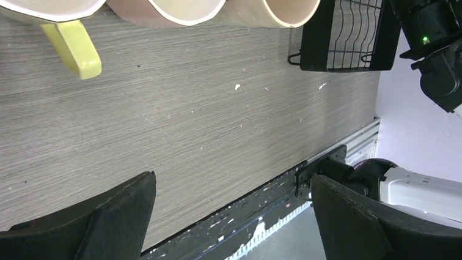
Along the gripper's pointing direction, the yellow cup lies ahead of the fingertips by 73 millimeters.
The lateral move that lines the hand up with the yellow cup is 102 millimeters to the left.
